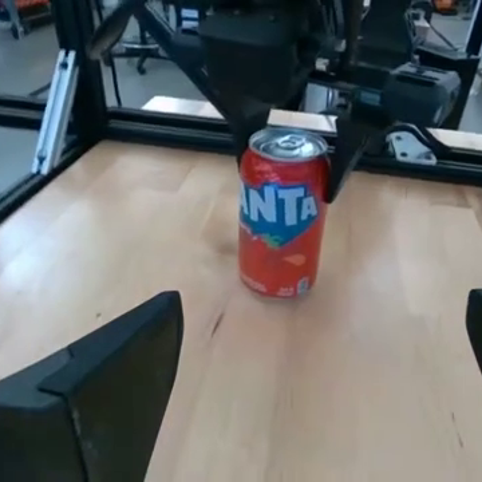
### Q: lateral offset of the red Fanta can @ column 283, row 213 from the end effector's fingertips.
0.010 m to the left.

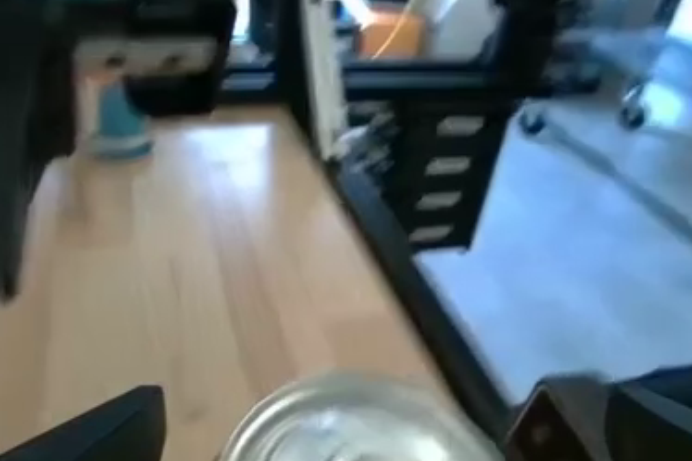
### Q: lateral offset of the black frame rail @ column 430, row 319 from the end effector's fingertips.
0.049 m to the right.

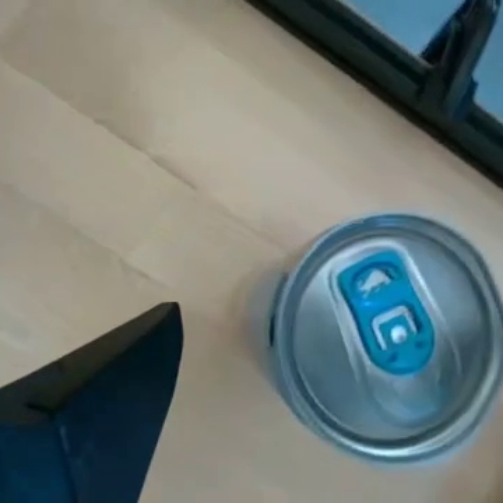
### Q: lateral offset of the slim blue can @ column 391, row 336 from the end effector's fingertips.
0.010 m to the right.

